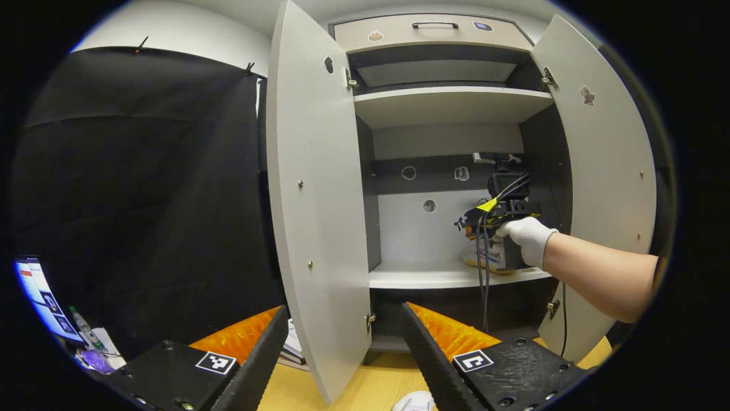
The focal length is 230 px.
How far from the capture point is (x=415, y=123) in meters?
0.601

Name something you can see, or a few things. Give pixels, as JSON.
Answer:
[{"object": "wooden floor", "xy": [351, 405]}]

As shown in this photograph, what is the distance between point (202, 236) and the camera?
2.289 ft

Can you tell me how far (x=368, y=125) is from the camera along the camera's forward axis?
599 millimetres

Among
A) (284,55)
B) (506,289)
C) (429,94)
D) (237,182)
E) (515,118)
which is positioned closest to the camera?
(284,55)

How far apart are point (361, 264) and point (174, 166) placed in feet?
2.600

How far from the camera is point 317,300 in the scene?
0.792 ft

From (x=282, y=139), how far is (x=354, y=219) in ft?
0.726

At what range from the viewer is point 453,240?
631mm

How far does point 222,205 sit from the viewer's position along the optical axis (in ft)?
2.557

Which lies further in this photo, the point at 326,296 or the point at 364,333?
the point at 364,333

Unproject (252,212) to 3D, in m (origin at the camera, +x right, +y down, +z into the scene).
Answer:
(-0.495, 0.035, 0.899)

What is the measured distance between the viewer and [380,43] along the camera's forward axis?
0.370m

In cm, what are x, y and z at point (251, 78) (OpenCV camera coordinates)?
(-56.8, -75.2, 86.4)

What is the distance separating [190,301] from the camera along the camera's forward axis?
605 mm

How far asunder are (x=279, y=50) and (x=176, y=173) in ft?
2.465

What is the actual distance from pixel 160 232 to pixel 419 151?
0.946 metres

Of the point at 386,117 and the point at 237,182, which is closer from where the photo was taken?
the point at 386,117
